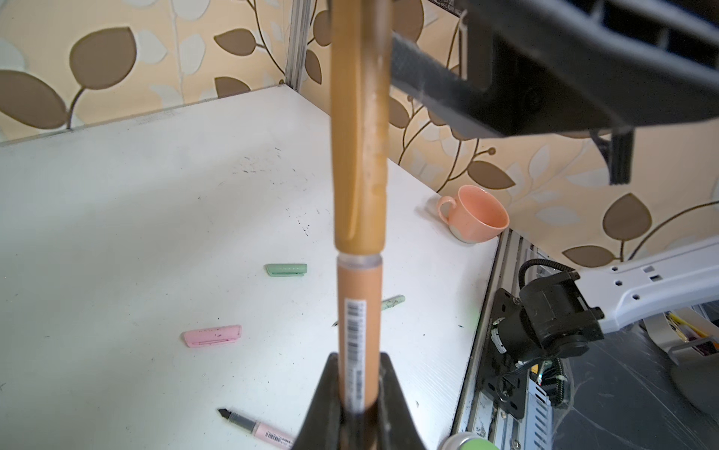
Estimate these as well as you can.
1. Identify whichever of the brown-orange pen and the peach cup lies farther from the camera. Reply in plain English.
I'd go with the peach cup.
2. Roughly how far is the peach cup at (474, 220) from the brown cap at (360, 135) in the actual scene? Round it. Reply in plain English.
I'd say 49 cm.
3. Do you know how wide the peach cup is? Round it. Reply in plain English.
I'd say 12 cm.
